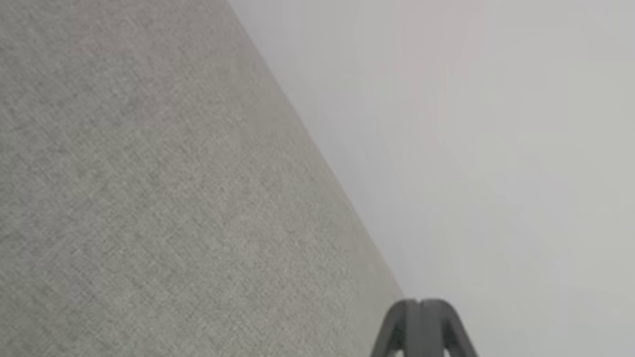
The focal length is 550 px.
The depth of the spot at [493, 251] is 64.9 centimeters.
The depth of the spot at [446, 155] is 61.1 centimeters.
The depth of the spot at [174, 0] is 35.8 centimeters.
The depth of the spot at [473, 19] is 53.8 centimeters.
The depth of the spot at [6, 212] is 19.7 centimeters.
